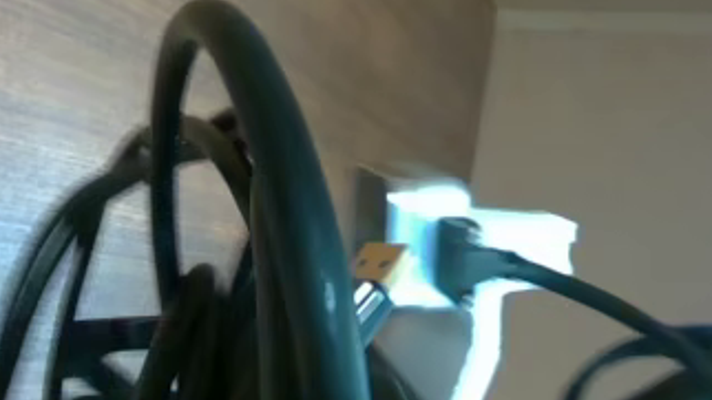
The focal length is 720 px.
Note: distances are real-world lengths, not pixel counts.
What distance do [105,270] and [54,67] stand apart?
0.424ft

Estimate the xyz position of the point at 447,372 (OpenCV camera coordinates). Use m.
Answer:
(0.026, 0.050, 0.213)

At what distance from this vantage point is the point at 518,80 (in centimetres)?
101.9

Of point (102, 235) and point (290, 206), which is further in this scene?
point (102, 235)

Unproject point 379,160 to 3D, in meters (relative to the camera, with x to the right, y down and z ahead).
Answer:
(0.023, -0.043, 0.757)

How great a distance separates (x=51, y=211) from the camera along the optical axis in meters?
0.393

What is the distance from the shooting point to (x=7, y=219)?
0.368 meters

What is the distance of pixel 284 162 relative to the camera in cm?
7.6

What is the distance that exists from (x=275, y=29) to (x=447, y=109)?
402mm

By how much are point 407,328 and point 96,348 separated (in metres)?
0.097

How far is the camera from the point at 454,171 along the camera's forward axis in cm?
96.2

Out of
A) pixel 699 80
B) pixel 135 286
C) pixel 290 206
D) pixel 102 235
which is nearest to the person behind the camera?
pixel 290 206

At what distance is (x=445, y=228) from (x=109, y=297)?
0.300 metres

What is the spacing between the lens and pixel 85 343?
0.732 feet

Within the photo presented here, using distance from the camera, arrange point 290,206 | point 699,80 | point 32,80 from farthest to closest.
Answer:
point 699,80
point 32,80
point 290,206

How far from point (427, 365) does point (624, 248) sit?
2.588 feet

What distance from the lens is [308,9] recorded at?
1.951 ft

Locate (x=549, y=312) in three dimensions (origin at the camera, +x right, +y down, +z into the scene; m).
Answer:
(0.253, 0.147, 0.968)

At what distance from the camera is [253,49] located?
0.279 feet

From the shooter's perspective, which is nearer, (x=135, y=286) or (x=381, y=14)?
(x=135, y=286)

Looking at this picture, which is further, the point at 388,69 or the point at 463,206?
the point at 388,69

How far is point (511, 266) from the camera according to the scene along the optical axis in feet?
0.682

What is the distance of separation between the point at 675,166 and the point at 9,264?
0.808 meters
